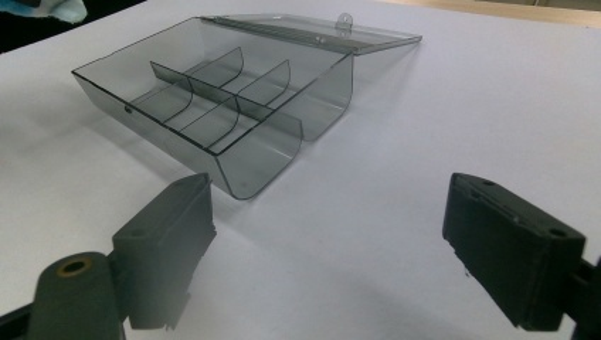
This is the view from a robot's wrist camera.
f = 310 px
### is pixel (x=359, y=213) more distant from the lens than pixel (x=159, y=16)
No.

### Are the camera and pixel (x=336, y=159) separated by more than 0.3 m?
No.

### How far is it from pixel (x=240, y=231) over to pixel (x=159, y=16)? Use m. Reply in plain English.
My estimate is 0.431 m.

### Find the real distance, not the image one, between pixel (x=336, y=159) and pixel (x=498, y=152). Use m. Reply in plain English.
The distance is about 0.099 m.

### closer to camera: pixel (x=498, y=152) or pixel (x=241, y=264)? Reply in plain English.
Pixel (x=241, y=264) is the nearer one.

